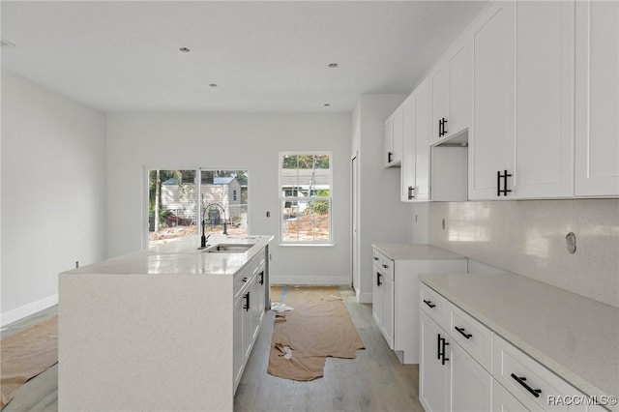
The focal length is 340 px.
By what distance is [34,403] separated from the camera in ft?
7.48

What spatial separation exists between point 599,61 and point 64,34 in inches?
147

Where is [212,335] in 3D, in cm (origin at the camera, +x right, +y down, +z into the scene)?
(-58, 77, 202)

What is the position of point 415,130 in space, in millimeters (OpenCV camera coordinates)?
(998, -715, 3180)

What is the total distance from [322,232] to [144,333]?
387 centimetres

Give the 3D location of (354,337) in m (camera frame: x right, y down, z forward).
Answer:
(0.45, 1.32, 3.40)

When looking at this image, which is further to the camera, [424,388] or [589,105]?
[424,388]

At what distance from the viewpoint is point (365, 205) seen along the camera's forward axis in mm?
4523

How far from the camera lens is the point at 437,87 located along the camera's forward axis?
263 cm

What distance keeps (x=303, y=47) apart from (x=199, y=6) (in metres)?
1.01

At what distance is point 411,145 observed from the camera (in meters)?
3.30

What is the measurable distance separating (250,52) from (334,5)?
109 cm

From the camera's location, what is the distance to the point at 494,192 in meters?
1.78

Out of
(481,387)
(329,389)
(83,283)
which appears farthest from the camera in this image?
(329,389)

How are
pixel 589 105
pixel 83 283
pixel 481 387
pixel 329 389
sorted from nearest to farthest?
pixel 589 105 → pixel 481 387 → pixel 83 283 → pixel 329 389

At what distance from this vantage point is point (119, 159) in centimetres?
563

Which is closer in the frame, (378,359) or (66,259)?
(378,359)

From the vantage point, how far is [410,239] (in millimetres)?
4422

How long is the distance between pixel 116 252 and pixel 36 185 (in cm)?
183

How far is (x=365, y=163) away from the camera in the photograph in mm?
4512

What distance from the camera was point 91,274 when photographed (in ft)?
6.64

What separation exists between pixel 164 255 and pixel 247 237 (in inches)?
61.3

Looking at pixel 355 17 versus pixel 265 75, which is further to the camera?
pixel 265 75
